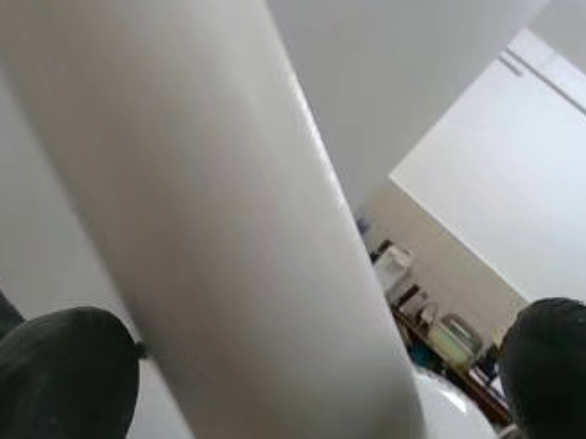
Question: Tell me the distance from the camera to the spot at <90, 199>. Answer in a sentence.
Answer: Seen from the camera, the spot at <90, 199> lies at a depth of 8.2cm.

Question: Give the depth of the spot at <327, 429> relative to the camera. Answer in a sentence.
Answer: The spot at <327, 429> has a depth from the camera of 8.4cm.

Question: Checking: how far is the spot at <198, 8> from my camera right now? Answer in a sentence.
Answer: By my estimate, the spot at <198, 8> is 7.8cm from the camera.

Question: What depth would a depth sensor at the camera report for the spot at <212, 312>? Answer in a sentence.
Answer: Measured from the camera, the spot at <212, 312> is 8.1cm away.

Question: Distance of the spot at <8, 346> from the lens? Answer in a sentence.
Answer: Measured from the camera, the spot at <8, 346> is 7.3cm away.

